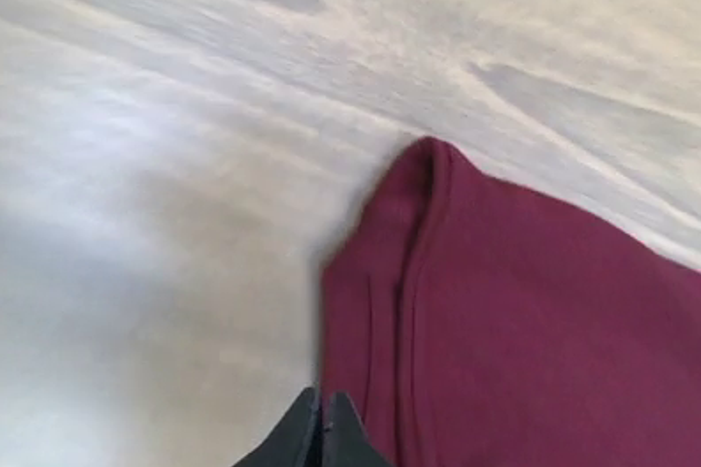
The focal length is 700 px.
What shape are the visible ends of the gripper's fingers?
Together they taper upward to a pointed, roughly triangular shape, with a small notch between the tips.
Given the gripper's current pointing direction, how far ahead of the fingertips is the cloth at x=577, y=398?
4.8 centimeters
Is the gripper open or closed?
The gripper looks closed, or very nearly so, with its two fingertips together.
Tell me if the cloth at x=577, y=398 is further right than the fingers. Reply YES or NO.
YES
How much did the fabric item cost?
Can't tell from the photo.
